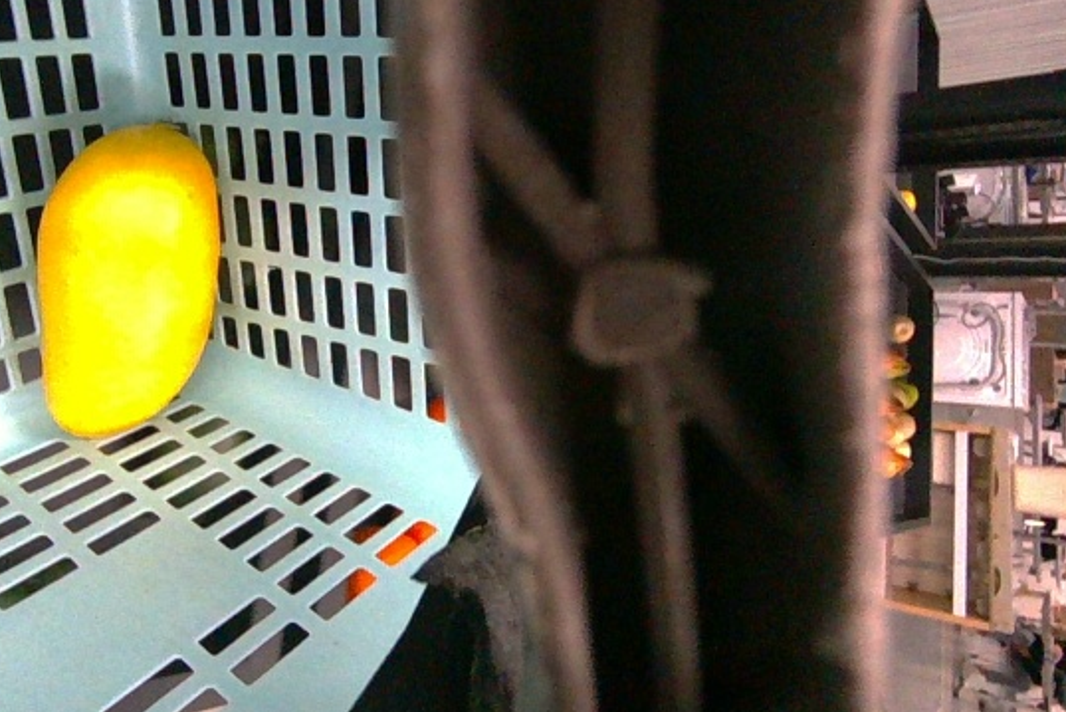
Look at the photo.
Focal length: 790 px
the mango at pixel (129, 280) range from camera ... 28.3 centimetres
